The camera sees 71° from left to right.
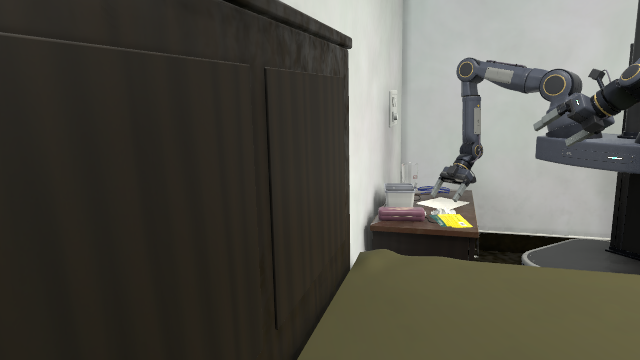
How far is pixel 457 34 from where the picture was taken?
2.210 m

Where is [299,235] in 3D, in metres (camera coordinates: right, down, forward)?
(-0.031, 0.083, 0.664)

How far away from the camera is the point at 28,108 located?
0.235m

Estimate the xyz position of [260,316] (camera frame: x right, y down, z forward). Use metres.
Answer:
(-0.072, 0.164, 0.535)

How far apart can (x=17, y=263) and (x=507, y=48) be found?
2.304 metres

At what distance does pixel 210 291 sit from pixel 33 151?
8.83 inches

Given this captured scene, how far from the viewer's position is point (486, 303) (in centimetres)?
79.7

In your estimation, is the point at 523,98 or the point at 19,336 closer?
the point at 19,336

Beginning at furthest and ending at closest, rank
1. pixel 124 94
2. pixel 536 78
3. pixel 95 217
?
pixel 536 78 > pixel 124 94 > pixel 95 217

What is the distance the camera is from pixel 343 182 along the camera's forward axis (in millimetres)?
920

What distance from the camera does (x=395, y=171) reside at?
220.7cm

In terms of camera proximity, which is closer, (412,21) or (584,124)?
(584,124)

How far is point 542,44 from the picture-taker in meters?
2.112

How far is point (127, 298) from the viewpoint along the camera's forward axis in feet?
1.024

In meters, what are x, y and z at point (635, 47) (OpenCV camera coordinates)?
(0.967, -0.406, 1.365)

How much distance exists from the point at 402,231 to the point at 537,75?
2.374 ft

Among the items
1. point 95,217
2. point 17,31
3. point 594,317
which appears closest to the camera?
point 17,31

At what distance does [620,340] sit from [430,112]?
1753 millimetres

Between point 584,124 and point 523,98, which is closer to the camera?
point 584,124

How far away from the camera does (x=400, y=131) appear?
235.4 centimetres

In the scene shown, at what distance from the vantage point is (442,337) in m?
0.689

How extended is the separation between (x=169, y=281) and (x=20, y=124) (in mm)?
172

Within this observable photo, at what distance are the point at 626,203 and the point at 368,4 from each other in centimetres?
111.0
